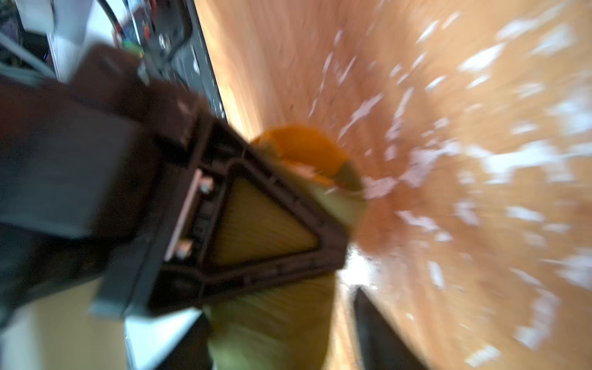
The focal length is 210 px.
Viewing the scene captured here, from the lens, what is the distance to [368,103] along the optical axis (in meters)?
0.14

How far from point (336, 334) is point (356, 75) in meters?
0.19

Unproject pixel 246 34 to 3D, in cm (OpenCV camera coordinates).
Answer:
(-3.8, -12.1, 18.5)

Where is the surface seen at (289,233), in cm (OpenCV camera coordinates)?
(0.0, 2.2, 9.1)

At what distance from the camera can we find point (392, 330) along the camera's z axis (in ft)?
0.22

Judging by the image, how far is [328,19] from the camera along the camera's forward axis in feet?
0.48

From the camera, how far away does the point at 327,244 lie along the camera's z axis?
0.316 ft

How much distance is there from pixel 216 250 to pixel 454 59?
14.9cm

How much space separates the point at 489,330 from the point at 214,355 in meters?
0.15

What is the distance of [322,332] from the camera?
0.295ft

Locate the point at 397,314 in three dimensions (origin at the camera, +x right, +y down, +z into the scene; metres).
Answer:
(0.075, 0.088, 0.143)

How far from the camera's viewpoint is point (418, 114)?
0.404 feet

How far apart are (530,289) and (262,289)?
0.452ft

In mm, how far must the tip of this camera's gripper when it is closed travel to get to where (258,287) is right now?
22

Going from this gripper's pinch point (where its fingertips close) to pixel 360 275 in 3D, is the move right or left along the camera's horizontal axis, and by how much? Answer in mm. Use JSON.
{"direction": "right", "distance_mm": 54}

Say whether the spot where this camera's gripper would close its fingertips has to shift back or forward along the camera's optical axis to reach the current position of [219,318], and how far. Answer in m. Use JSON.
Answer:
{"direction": "back", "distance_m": 0.017}

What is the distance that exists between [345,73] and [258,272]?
13.0 centimetres

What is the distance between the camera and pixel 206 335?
2.70 inches

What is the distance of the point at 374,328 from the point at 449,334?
0.10m

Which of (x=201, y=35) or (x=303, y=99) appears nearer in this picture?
(x=303, y=99)

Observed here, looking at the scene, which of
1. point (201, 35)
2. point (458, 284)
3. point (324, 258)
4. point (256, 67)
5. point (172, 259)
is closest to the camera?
point (172, 259)

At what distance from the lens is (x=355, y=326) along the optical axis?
83 mm

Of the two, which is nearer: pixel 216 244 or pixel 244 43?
pixel 216 244

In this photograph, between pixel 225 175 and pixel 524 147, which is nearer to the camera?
pixel 225 175

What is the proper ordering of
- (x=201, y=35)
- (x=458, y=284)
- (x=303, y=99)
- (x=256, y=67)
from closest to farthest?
(x=458, y=284) → (x=303, y=99) → (x=256, y=67) → (x=201, y=35)

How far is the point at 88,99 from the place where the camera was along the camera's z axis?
0.05 m

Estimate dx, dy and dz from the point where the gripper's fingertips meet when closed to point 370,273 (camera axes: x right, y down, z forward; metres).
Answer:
(0.060, 0.013, 0.055)
